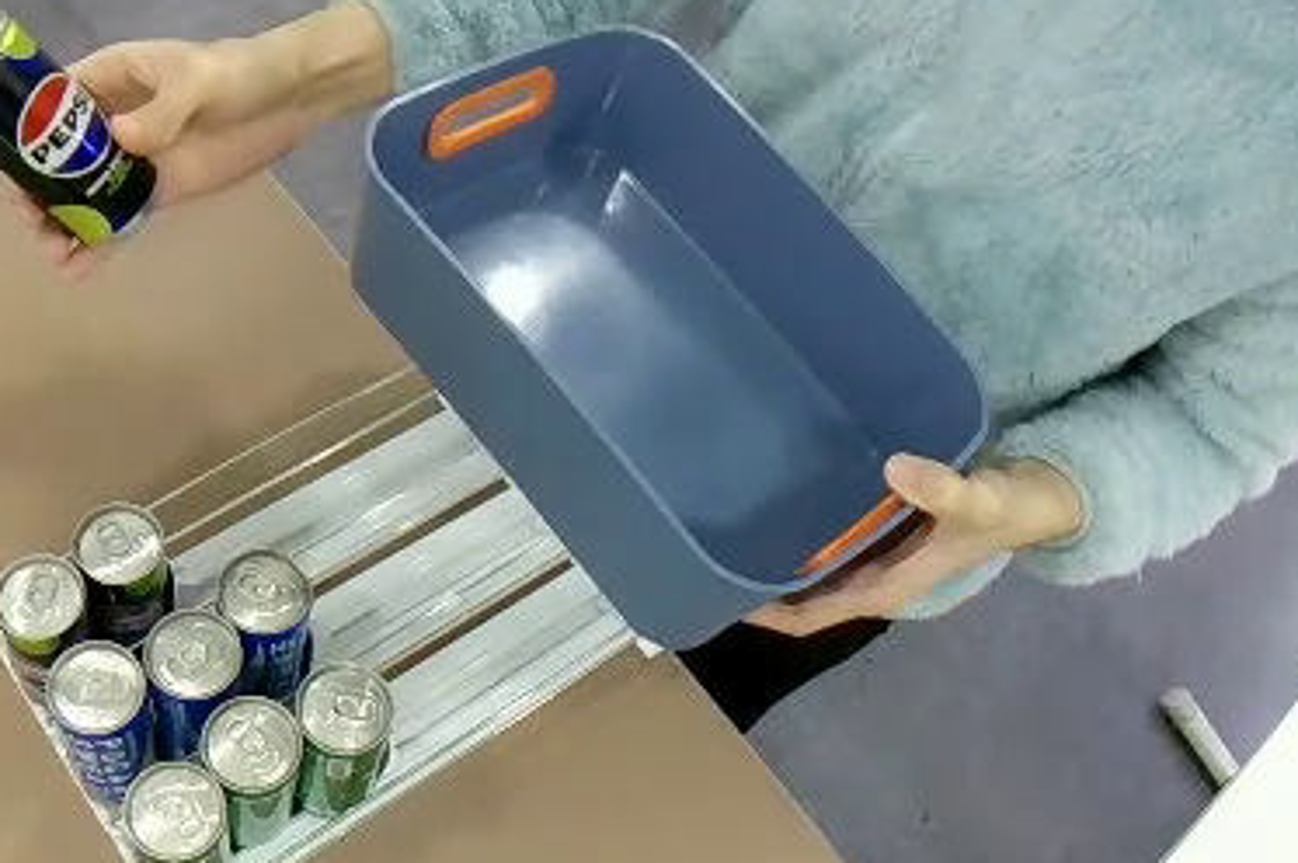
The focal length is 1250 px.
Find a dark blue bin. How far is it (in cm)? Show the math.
Location: (642, 328)
Edges: (455, 76), (857, 565)
Span in the image = √((857 − 455)² + (565 − 76)²) = 633 px
True span ≈ 30.0 cm
Depth = focal length × true span ÷ span in the image = 1250 × 30.0 ÷ 633 = 59.2 cm
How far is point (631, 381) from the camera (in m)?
0.64
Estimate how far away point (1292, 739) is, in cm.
92.7
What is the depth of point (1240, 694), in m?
2.03
